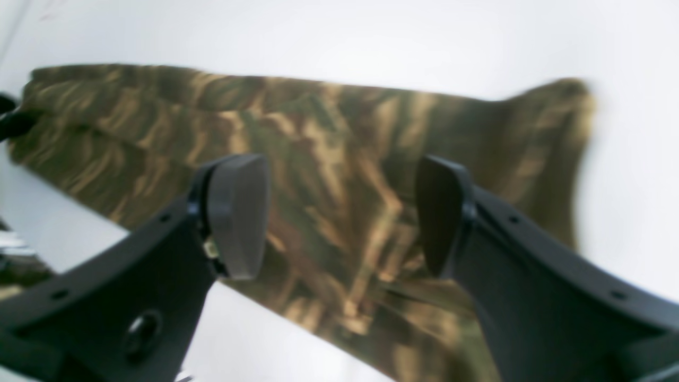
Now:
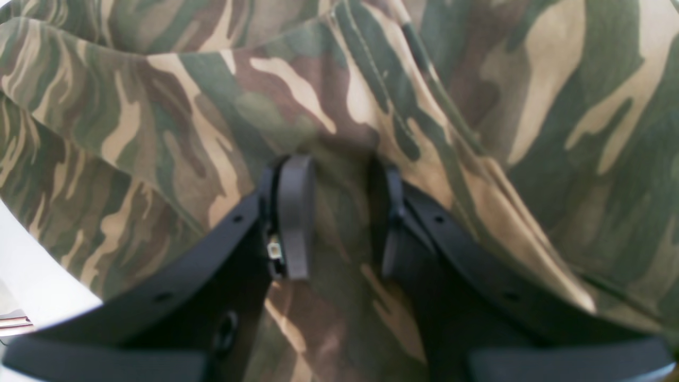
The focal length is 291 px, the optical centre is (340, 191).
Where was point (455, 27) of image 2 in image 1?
[367, 114]
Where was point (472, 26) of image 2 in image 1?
[373, 113]
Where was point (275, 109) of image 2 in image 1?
[287, 144]
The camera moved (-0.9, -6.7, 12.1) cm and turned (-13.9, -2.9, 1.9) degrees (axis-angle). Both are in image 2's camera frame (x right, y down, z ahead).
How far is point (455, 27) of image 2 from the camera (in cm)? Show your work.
Same point in image 1: (367, 114)
Lens distortion: small
Without the rotation = (367, 114) rotated by (13.9, 2.9, -1.9) degrees = (381, 30)
Parallax in x = 381 - 455 = -74 px
Pixels from centre = 381 - 340 = 41 px
Depth = (focal length * move right - pixels from centre * move ahead) / parallax = (291 * (-0.9) - 41 * 12.1) / (-74) = (-261.9 - 496.1) / (-74) = -758 / (-74) = 10.2 cm
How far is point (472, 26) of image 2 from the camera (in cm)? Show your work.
Same point in image 1: (373, 113)
Lens distortion: small
Without the rotation = (373, 113) rotated by (13.9, 2.9, -1.9) degrees = (388, 28)
Parallax in x = 388 - 472 = -84 px
Pixels from centre = 388 - 340 = 48 px
Depth = (focal length * move right - pixels from centre * move ahead) / parallax = (291 * (-0.9) - 48 * 12.1) / (-84) = (-261.9 - 580.8) / (-84) = -842.7 / (-84) = 10.0 cm
